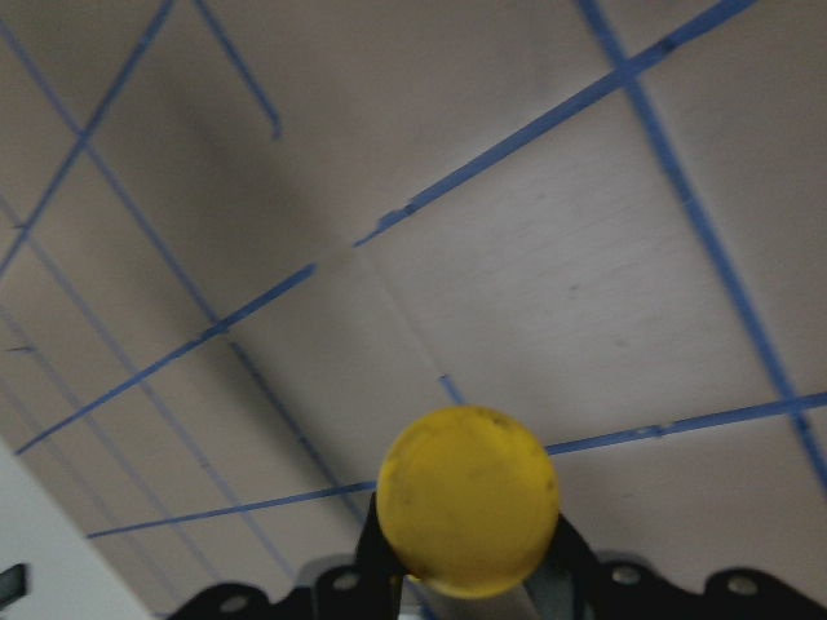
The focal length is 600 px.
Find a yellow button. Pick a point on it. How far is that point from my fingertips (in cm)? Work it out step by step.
Where the fingertips would meet: pixel (461, 530), depth: about 16.0 cm
Yellow button: pixel (467, 494), depth: about 12.7 cm
Ahead = object depth - fingertip depth = 12.7 - 16.0 = -3.3 cm
Right of the fingertips: about -0.1 cm
Down from the fingertips: about -2.0 cm
Straight-line distance = sqrt(ahead^2 + right^2 + down^2) = sqrt((-3.3)^2 + (-0.1)^2 + (-2.0)^2) = 3.9 cm
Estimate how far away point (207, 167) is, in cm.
50.6
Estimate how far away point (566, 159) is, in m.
0.367
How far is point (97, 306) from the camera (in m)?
0.691
